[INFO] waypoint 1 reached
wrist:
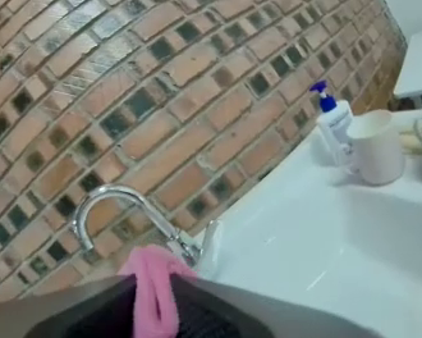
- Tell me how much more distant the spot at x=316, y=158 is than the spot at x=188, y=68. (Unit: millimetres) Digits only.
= 73
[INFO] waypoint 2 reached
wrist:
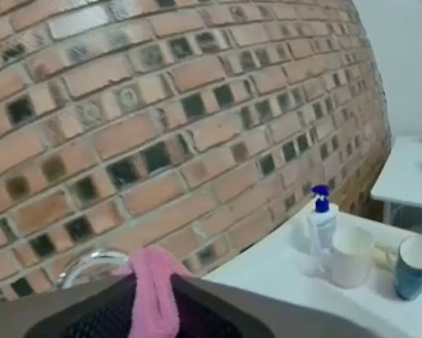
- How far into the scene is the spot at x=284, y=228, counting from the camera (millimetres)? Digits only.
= 517
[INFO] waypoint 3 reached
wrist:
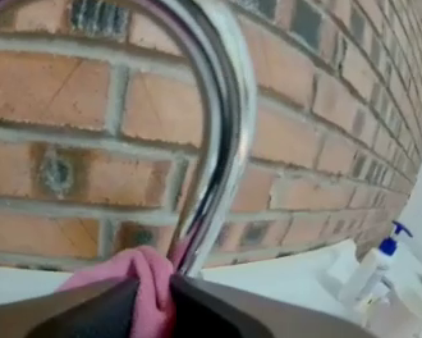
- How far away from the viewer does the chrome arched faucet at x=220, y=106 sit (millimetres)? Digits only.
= 74
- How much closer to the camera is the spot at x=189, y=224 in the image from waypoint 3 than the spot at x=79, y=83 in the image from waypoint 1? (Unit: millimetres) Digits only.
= 214
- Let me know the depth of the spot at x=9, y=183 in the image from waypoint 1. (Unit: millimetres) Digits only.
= 272
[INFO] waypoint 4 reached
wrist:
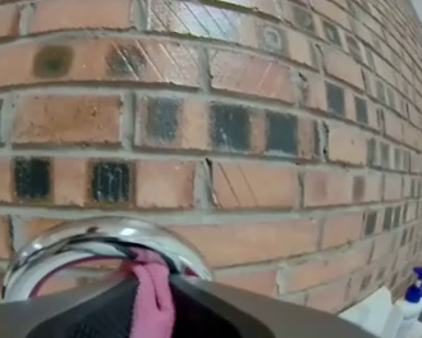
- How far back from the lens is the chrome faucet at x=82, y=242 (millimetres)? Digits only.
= 79
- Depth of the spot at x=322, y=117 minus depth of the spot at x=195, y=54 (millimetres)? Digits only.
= 71
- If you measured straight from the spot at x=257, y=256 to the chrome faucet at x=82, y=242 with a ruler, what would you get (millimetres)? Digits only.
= 199
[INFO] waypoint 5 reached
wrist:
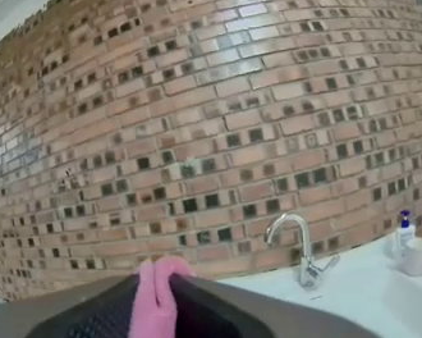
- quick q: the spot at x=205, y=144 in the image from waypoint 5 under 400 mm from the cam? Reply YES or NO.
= NO.
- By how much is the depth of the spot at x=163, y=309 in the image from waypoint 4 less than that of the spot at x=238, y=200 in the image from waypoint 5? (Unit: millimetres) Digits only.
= 580
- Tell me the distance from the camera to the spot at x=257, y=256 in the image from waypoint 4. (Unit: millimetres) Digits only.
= 223
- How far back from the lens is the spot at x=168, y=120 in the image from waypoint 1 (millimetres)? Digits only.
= 379
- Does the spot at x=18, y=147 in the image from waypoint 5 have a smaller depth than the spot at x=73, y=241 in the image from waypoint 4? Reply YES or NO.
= NO.
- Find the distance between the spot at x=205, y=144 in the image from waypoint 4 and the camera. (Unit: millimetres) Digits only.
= 194
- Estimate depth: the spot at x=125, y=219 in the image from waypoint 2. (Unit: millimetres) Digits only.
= 323
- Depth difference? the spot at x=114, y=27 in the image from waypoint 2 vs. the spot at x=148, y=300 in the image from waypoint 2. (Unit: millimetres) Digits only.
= 198
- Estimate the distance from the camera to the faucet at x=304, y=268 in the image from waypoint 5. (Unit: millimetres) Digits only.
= 592
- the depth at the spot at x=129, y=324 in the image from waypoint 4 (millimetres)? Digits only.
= 80
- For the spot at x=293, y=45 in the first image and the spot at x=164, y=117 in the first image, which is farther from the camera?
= spot at x=293, y=45 in the first image
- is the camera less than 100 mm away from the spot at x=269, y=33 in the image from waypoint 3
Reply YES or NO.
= NO.
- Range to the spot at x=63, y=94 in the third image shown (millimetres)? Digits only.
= 99
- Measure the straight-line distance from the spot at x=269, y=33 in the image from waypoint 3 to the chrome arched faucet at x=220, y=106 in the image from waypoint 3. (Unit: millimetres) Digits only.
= 139
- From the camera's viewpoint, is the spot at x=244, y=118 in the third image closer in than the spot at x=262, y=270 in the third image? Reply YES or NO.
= YES.
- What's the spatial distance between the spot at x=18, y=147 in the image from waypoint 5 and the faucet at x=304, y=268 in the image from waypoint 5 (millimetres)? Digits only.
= 1356
